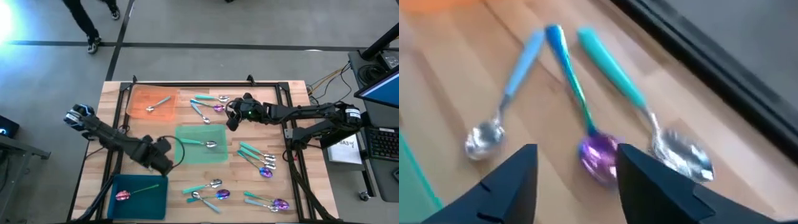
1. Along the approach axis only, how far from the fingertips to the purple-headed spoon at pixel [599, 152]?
12.4 cm
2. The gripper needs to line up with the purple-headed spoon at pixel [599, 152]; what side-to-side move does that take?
right 2.4 cm
